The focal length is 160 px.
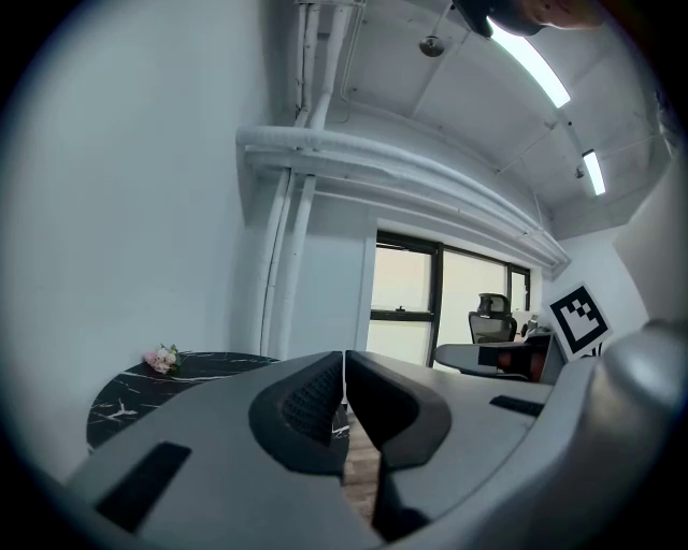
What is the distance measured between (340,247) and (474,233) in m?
1.781

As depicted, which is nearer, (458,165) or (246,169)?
(246,169)

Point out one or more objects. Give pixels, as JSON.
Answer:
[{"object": "table", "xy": [130, 393]}]

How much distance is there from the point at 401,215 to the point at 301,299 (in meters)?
1.267

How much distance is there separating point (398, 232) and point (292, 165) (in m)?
1.294

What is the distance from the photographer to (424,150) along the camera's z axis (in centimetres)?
150.0

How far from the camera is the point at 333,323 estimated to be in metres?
1.354

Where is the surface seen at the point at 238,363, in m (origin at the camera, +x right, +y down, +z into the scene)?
(-0.501, 0.432, 0.646)

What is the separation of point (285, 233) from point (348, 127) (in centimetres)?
132.2

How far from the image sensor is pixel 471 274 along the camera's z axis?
203.9 centimetres

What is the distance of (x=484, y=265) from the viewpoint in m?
2.117

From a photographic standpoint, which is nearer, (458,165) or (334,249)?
(334,249)

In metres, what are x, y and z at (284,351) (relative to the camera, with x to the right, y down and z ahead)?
(-0.410, 0.551, 1.049)

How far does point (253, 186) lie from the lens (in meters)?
1.255

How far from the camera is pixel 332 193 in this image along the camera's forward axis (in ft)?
4.772

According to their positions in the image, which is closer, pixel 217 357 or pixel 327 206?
pixel 217 357

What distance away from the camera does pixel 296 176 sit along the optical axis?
1.199 metres

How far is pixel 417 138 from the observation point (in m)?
1.508
